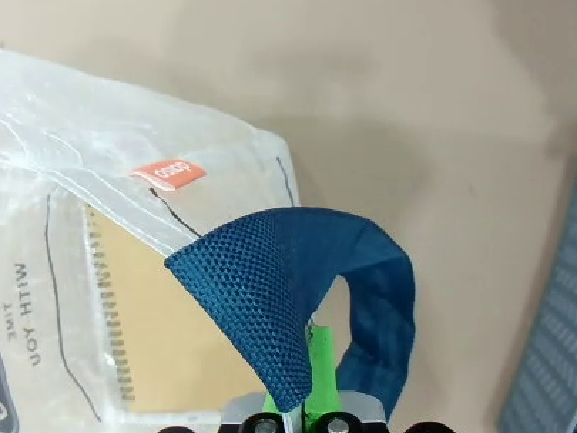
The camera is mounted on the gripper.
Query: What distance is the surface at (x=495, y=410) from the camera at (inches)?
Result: around 15.1 in
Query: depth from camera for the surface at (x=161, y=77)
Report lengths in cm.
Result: around 41.7 cm
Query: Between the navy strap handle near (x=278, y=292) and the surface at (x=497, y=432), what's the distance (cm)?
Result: around 35.6 cm
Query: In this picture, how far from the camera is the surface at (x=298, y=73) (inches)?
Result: around 15.6 in
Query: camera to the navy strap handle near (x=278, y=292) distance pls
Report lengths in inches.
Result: around 4.8 in
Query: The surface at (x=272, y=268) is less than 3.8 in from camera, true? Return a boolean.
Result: false
